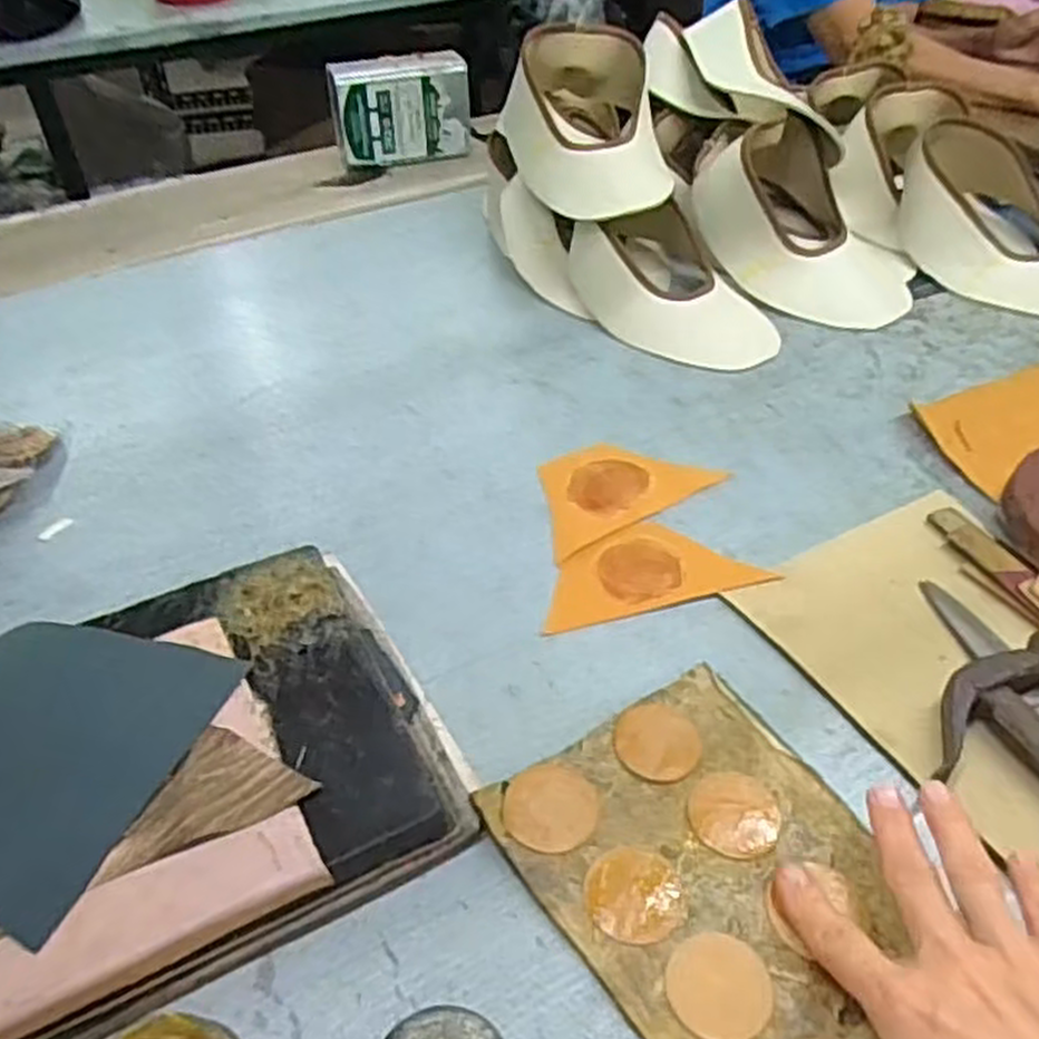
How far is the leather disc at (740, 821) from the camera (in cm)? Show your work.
Opposite edges: (687, 816), (781, 816)
Real size ≈ 4.7 cm
Size in pixels = 781 − 687 = 94 px
Focal length ≈ 890 px
Distance = focal length × real size ÷ size in pixels = 890 × 4.7 ÷ 94 = 44.5 cm
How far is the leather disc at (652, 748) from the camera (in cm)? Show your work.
Opposite edges: (613, 743), (702, 743)
Real size ≈ 4.7 cm
Size in pixels = 702 − 613 = 89 px
Distance = focal length × real size ÷ size in pixels = 890 × 4.7 ÷ 89 = 47.0 cm
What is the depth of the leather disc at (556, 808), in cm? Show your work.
Opposite edges: (501, 806), (600, 806)
Real size ≈ 4.9 cm
Size in pixels = 600 − 501 = 99 px
Distance = focal length × real size ÷ size in pixels = 890 × 4.9 ÷ 99 = 44.1 cm
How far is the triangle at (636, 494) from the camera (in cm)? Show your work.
Opposite edges: (554, 562), (727, 474)
Real size ≈ 13.9 cm
Size in pixels = √((727 − 554)² + (562 − 474)²) = 194 px
Distance = focal length × real size ÷ size in pixels = 890 × 13.9 ÷ 194 = 63.8 cm
